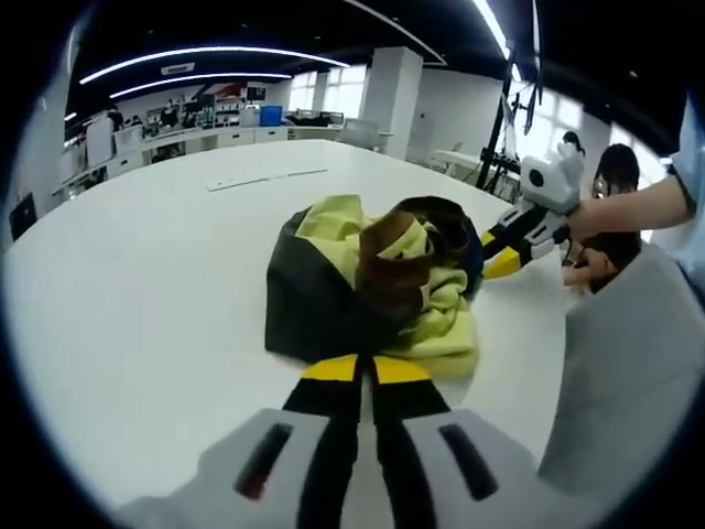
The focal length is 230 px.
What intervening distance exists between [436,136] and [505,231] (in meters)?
5.113

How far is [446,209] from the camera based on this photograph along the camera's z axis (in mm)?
190

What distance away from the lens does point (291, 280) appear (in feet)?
0.452

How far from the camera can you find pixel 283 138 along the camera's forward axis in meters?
2.160

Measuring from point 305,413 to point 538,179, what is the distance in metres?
0.304

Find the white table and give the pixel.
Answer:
[143, 287]

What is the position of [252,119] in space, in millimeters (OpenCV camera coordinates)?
(-1295, -1642, 2147)

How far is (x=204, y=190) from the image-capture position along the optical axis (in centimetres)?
36.2

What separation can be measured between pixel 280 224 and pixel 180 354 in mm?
205

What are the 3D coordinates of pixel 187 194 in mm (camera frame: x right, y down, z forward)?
(-335, -124, 338)

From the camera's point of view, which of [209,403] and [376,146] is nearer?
[209,403]

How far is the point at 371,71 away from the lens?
3.483 m

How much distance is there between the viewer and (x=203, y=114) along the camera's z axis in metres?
3.634

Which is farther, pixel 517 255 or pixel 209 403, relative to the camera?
pixel 517 255

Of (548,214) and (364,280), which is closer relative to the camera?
(364,280)

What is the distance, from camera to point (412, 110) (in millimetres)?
3906

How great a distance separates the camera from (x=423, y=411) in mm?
64

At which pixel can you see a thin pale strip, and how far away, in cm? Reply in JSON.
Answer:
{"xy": [264, 179], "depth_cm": 43.6}

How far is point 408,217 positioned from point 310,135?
2835mm
